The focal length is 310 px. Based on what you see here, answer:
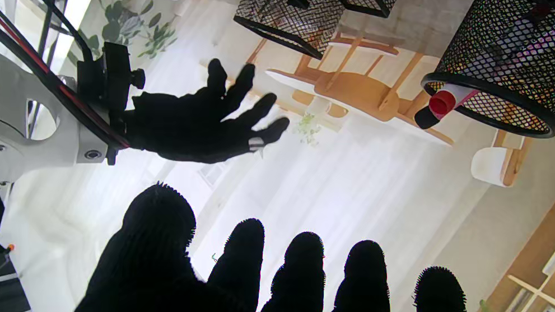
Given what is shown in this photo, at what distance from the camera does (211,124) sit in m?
0.339

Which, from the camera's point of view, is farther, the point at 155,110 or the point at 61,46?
the point at 61,46

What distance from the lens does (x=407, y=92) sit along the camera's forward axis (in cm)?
46.6

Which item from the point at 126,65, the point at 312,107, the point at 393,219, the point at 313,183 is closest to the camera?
the point at 126,65

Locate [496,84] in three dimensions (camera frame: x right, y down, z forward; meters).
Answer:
(0.126, -0.041, 0.173)

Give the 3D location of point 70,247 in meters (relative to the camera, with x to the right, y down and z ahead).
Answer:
(-0.605, 0.269, 0.900)

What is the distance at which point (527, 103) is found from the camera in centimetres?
16.7

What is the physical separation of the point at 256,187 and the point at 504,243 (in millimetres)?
381

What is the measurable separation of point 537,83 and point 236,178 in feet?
1.651

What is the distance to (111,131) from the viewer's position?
277mm

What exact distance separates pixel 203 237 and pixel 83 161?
1.169ft

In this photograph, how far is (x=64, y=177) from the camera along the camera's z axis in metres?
1.056

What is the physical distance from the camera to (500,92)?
0.172m

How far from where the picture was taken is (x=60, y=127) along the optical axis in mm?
252

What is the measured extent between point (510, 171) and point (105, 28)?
1216mm

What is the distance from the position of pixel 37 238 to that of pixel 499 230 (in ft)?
4.192

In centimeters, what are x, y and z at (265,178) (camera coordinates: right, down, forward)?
(-2.2, 4.3, 56.0)

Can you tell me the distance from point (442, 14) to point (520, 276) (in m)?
0.299

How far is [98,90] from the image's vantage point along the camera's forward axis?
0.262 m

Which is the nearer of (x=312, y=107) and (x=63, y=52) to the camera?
(x=312, y=107)

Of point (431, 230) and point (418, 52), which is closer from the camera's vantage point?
point (431, 230)

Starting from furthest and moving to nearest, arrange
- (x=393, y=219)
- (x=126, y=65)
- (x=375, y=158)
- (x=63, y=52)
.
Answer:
(x=63, y=52)
(x=375, y=158)
(x=393, y=219)
(x=126, y=65)

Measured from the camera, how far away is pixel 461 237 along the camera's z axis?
358 mm
